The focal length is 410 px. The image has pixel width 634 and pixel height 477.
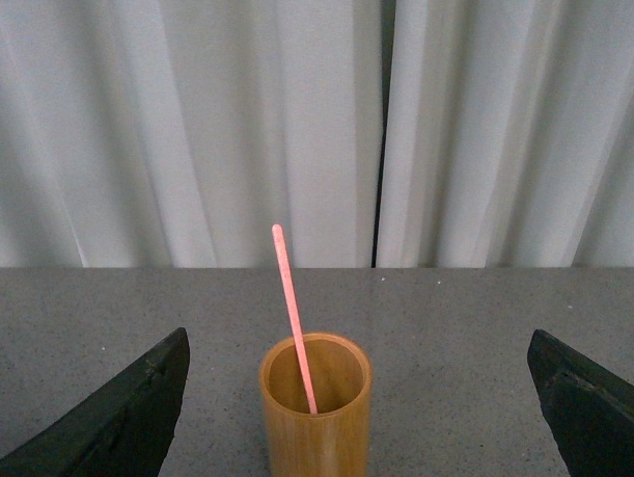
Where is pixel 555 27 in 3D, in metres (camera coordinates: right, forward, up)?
(0.294, 0.510, 0.260)

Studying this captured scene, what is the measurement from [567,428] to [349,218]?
1.695 ft

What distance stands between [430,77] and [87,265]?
57.5cm

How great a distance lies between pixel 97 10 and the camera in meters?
0.50

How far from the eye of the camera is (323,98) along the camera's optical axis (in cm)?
51.1

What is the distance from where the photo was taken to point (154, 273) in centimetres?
62.8

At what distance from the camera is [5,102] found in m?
0.56

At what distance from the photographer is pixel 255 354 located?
1.578 ft

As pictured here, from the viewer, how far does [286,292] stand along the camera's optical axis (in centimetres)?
31.3

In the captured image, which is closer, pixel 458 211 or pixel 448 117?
pixel 448 117

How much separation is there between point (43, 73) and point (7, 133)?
0.15m

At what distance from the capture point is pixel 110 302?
0.57 meters

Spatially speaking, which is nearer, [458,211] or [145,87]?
[145,87]

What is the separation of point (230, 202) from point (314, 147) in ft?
0.48

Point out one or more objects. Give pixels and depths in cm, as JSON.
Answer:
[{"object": "holder", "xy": [315, 418], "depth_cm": 25.5}, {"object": "chopstick", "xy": [292, 316], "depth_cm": 31.4}]

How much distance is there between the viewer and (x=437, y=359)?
0.47 metres

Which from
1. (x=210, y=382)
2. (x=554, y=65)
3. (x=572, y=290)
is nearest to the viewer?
(x=210, y=382)

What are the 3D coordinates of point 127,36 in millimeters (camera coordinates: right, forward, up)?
(-227, 493, 240)
